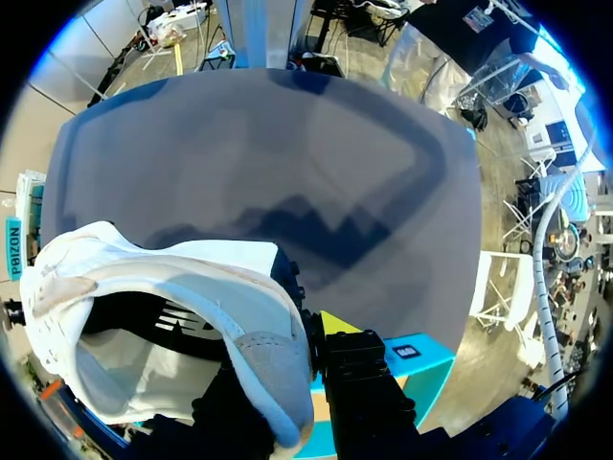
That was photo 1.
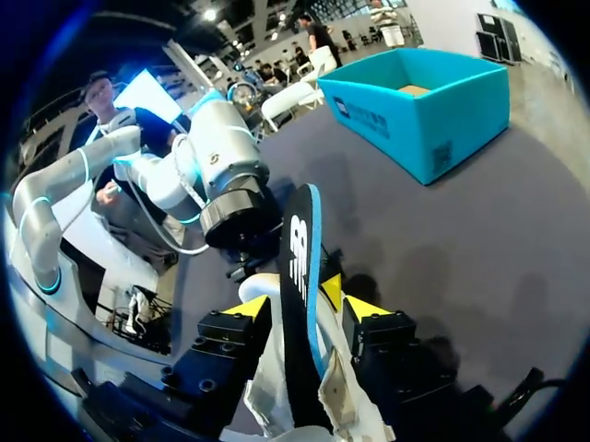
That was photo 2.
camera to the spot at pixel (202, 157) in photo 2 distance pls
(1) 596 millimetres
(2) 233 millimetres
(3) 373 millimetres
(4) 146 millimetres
2
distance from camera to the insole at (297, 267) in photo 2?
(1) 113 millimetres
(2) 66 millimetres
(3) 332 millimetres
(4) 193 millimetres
1
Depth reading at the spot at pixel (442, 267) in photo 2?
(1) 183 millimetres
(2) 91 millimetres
1
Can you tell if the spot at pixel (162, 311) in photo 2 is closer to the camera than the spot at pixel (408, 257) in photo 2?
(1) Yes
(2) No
2
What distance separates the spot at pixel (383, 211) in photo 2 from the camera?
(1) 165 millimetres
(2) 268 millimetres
2
